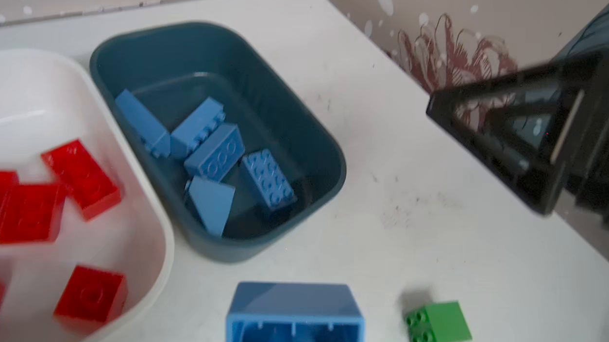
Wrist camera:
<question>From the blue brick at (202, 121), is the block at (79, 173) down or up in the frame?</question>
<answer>down</answer>
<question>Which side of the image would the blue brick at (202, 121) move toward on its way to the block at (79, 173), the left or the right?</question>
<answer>left</answer>
